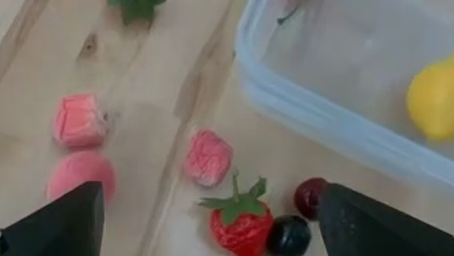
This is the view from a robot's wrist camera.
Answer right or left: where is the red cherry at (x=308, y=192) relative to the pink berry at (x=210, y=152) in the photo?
right

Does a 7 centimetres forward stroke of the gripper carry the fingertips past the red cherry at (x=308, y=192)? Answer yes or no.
no

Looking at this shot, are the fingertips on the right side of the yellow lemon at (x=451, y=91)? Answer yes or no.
no

